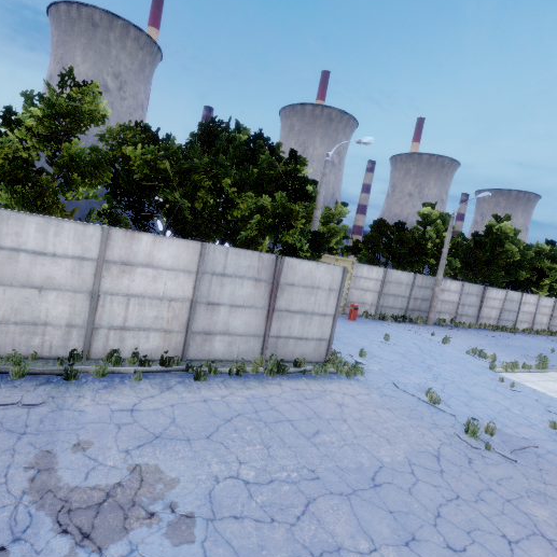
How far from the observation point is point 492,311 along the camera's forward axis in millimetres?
32634

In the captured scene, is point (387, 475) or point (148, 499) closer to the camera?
point (148, 499)

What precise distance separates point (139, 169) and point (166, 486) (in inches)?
408

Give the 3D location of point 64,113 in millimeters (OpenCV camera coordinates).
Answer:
(-5874, -4519, 8934)

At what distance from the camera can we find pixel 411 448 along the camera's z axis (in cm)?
856

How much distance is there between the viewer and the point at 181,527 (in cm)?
504

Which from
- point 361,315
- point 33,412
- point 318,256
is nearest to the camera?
point 33,412

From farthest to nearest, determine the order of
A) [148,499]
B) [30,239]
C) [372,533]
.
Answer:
[30,239], [372,533], [148,499]

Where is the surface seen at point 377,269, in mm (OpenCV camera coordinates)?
(7134, -701, 25374)

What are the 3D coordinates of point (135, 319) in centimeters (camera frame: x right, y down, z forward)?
(-416, 116, 987)

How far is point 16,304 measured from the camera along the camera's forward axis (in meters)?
8.42

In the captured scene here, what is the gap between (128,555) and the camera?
4466 mm

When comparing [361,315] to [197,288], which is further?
[361,315]

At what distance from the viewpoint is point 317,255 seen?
15.3m

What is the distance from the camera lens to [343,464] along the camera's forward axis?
24.1 feet

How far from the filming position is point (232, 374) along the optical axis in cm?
1044

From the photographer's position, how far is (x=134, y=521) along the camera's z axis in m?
4.94

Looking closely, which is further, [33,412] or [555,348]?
[555,348]

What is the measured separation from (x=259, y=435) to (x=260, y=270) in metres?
5.43

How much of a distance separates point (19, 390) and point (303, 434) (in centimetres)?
631

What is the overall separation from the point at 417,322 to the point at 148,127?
23.6 meters

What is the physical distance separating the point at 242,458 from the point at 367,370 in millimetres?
8003

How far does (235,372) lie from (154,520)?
18.6 feet
